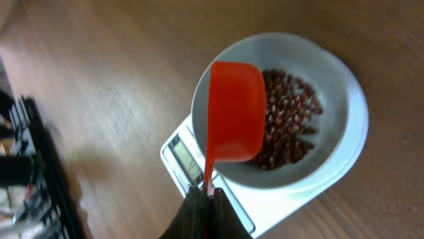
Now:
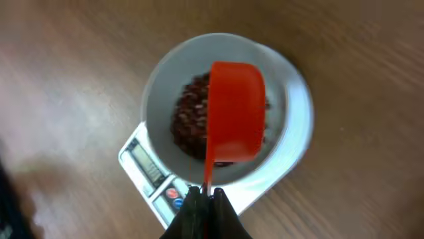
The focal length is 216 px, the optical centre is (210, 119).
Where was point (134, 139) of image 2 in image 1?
[177, 135]
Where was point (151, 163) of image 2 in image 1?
[191, 161]
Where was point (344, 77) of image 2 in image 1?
[408, 83]
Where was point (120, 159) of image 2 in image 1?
[161, 154]
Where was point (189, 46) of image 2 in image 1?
[241, 47]
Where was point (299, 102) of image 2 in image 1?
[355, 108]
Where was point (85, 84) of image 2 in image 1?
[132, 82]
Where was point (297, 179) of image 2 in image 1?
[345, 191]
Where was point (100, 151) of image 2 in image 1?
[142, 145]
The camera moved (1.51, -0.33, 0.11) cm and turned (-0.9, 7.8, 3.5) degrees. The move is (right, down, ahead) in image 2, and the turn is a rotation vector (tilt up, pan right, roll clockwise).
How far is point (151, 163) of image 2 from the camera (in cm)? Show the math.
Same point in image 1: (191, 161)
Lens distortion: small
Corrected for the turn = (191, 161) rotated by (0.9, -7.8, -3.5) degrees = (164, 160)
Disparity in x = 164 - 151 = 13 px
Pixels from centre = 164 - 210 = -46 px
Depth = (focal length * move right - pixels from centre * move ahead) / disparity = (216 * 1.51 - (-46) * 0.11) / 13 = (326.16 - (-5.06)) / 13 = 331.22 / 13 = 25.5 cm
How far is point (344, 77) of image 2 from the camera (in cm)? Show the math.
Same point in image 1: (408, 83)
Lens distortion: small
Corrected for the turn = (408, 83) rotated by (0.9, -7.8, -3.5) degrees = (358, 73)
Disparity in x = 358 - 344 = 14 px
Pixels from centre = 358 - 210 = 148 px
Depth = (focal length * move right - pixels from centre * move ahead) / disparity = (216 * 1.51 - 148 * 0.11) / 14 = (326.16 - 16.28) / 14 = 309.88 / 14 = 22.1 cm
